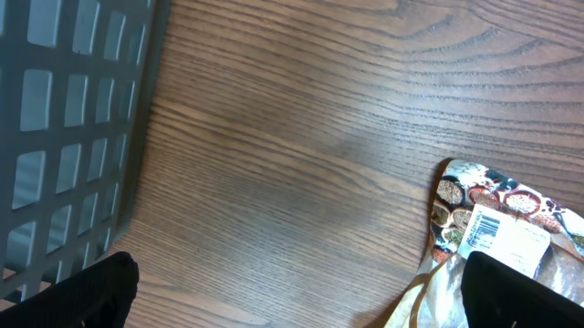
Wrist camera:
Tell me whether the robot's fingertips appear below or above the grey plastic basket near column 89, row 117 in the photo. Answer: below
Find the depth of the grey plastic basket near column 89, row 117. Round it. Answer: around 16 cm
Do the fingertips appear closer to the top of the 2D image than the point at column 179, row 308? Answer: yes
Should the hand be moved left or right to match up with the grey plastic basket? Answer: left
